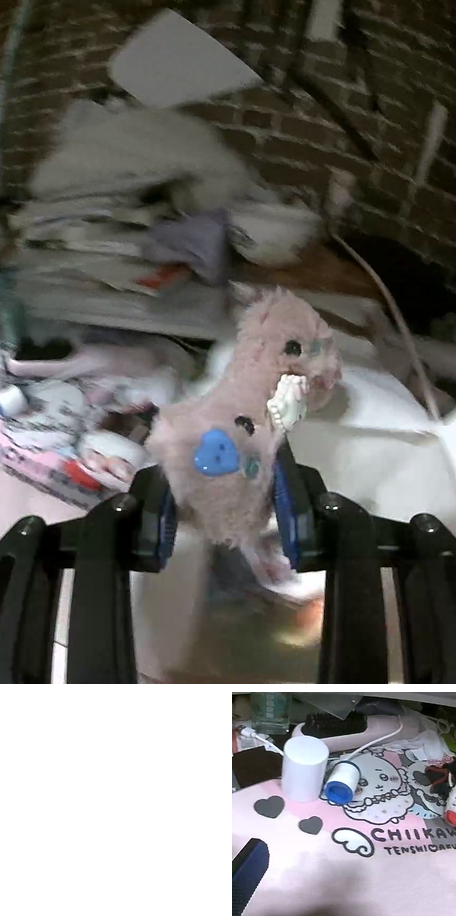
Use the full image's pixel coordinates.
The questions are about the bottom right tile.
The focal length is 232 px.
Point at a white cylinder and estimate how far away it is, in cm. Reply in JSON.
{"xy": [305, 768], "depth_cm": 18.8}
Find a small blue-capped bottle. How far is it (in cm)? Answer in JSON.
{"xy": [341, 783], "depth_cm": 21.3}
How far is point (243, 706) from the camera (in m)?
0.268
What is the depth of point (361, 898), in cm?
16.7
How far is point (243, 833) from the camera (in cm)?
17.6
